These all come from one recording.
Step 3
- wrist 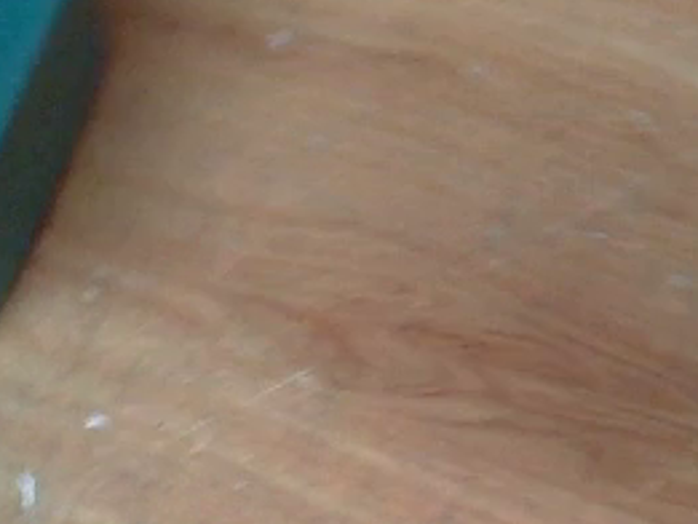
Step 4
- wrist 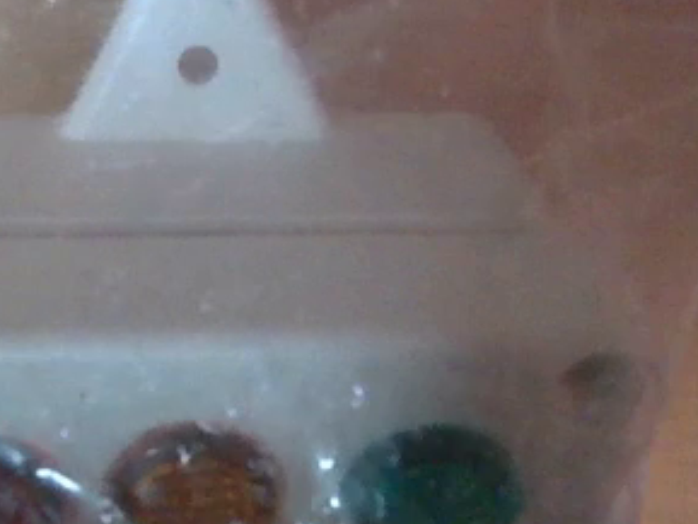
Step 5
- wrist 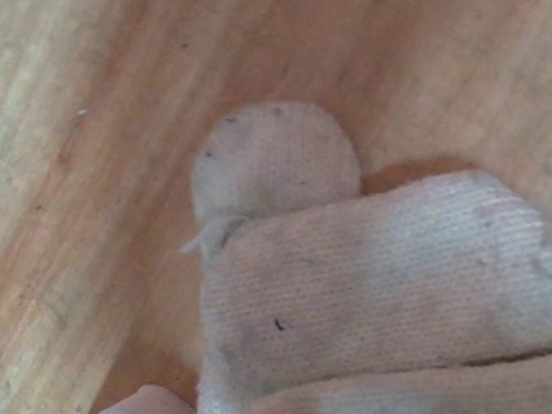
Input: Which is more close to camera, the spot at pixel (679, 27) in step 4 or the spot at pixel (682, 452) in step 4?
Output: The spot at pixel (679, 27) in step 4.
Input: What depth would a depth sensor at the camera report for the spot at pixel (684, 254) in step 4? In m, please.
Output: 0.165 m.
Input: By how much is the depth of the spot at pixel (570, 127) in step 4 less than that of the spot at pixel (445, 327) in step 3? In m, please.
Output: 0.142 m.
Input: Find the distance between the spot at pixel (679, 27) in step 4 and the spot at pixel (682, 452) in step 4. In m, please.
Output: 0.095 m.
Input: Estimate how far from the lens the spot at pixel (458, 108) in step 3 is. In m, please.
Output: 0.307 m.
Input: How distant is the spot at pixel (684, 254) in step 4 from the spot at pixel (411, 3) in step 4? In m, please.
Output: 0.071 m.
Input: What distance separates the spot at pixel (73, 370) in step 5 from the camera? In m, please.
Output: 0.135 m.
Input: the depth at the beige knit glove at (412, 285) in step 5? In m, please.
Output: 0.092 m.
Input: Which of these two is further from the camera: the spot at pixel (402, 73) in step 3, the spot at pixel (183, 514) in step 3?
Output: The spot at pixel (402, 73) in step 3.
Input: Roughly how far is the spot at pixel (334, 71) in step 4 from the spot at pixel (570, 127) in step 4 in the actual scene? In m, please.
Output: 0.039 m.
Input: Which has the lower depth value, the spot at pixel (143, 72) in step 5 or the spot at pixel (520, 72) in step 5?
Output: The spot at pixel (520, 72) in step 5.
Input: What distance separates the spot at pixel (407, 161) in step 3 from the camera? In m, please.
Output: 0.302 m.
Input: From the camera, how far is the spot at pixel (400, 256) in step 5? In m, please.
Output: 0.093 m.
